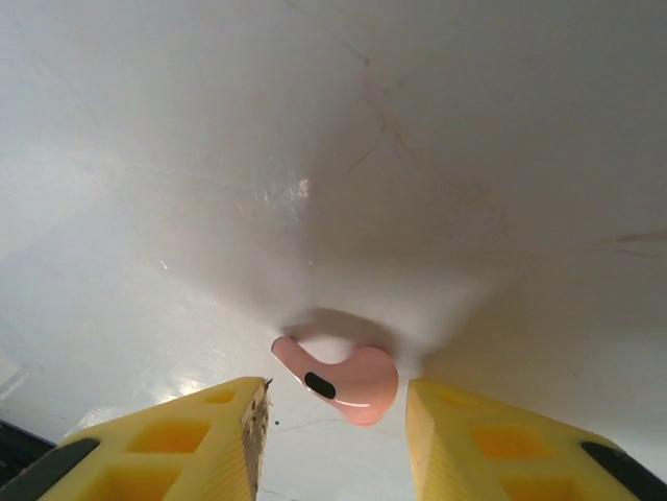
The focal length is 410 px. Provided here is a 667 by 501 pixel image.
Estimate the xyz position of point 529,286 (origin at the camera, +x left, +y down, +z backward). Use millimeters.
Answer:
(-35, 6, -71)

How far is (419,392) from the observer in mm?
83

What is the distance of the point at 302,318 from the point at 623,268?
6.6 centimetres

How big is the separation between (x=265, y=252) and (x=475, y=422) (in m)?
0.054

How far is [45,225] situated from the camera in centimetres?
12.1

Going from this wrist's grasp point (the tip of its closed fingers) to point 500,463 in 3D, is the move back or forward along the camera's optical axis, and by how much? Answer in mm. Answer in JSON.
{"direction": "back", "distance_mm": 36}

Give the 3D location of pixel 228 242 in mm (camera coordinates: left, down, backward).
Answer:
(24, -2, -94)

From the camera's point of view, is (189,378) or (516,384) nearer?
(516,384)

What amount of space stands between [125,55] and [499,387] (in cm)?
10.0

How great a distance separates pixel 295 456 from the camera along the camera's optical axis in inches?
5.82

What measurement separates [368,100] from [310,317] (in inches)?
2.13

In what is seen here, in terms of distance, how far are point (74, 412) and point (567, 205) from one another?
10.23 inches

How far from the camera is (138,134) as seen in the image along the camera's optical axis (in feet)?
0.280

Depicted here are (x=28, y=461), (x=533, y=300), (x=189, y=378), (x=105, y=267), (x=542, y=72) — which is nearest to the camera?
(x=542, y=72)

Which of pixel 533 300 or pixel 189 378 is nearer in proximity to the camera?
pixel 533 300

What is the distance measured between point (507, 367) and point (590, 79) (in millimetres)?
57

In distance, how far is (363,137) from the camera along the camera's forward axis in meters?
0.067

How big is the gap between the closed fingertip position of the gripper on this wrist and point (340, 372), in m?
0.009

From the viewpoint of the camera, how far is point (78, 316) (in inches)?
5.86

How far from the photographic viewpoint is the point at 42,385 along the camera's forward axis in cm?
21.7

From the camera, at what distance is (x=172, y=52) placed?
0.071 metres

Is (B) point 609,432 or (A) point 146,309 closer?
(B) point 609,432

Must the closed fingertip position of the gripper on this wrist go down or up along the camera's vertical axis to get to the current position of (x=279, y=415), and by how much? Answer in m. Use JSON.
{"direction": "down", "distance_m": 0.021}

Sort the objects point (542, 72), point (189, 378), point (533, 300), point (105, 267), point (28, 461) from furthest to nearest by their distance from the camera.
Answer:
point (28, 461)
point (189, 378)
point (105, 267)
point (533, 300)
point (542, 72)

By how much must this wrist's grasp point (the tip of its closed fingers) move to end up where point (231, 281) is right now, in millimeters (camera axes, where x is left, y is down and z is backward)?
(26, -26, -8)

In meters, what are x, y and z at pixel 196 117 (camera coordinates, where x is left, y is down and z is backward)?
(0.026, -0.025, -0.077)

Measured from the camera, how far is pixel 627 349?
0.234 feet
